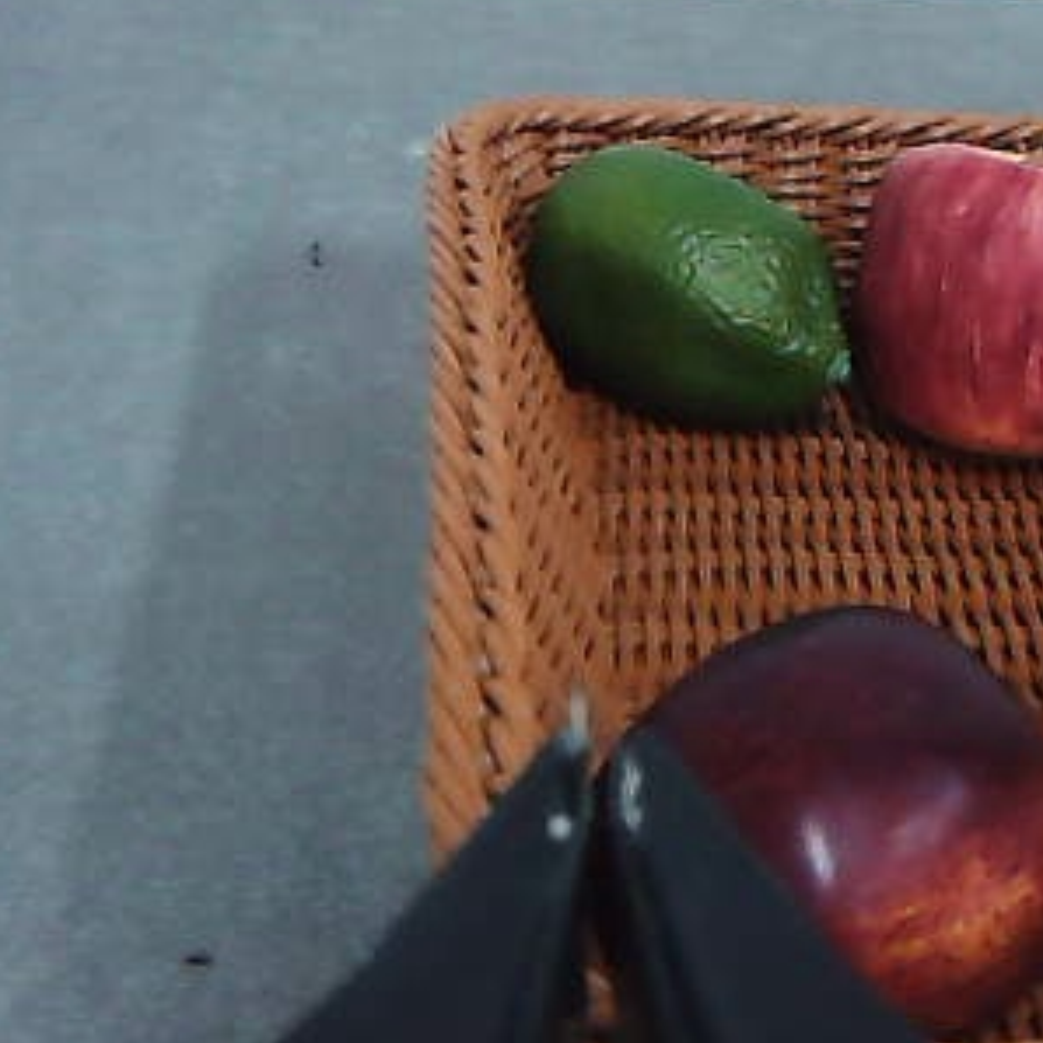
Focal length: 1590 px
Horizontal move in the image needed to bring the red-yellow apple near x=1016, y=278 to the basket near x=607, y=544: left.
To sit at the horizontal centre of the frame, the green lime should move left.
Along the image's vertical axis, the basket near x=607, y=544 is displaced from the red-yellow apple in this direction: down.
Looking at the image, the green lime is positioned relative to the basket near x=607, y=544 in this vertical direction: up.
